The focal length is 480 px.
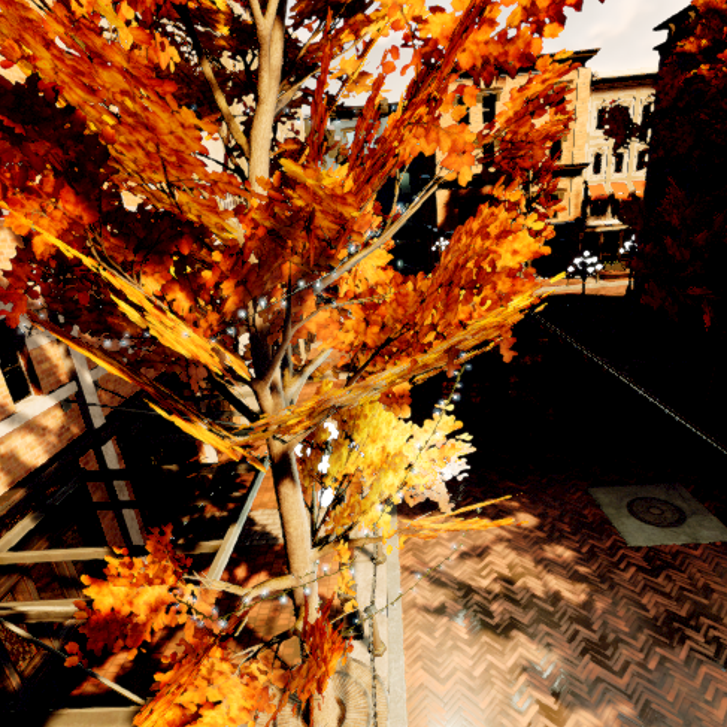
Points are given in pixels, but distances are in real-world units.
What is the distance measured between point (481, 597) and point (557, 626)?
127 cm

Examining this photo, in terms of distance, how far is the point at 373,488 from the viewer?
15.3 ft

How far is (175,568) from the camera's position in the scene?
4.14m

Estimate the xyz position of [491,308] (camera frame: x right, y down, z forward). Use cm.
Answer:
(109, -45, 405)

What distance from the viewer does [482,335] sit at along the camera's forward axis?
3.24m

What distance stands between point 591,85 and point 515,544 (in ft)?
122

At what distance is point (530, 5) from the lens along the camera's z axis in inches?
99.2

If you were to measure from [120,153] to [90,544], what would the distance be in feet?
24.2

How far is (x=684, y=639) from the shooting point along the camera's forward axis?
6.88 meters

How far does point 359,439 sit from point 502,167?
3152cm

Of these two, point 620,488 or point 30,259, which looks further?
point 620,488

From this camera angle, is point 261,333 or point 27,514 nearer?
point 261,333

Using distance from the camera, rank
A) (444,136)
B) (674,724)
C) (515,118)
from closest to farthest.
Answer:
(444,136)
(515,118)
(674,724)

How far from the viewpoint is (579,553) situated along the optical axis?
8.85 m

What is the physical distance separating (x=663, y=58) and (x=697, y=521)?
1887 cm

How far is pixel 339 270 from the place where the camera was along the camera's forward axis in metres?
4.28

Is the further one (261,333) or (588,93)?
(588,93)

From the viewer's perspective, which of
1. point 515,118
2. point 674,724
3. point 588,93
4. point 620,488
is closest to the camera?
point 515,118

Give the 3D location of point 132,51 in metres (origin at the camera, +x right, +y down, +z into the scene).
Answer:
(-0.90, -1.20, 1.96)

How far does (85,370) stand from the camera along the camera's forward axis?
7.61 metres

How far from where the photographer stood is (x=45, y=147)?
2369mm

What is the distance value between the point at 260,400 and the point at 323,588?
5.67m

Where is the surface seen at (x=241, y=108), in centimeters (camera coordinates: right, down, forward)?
(-361, -751, 1485)
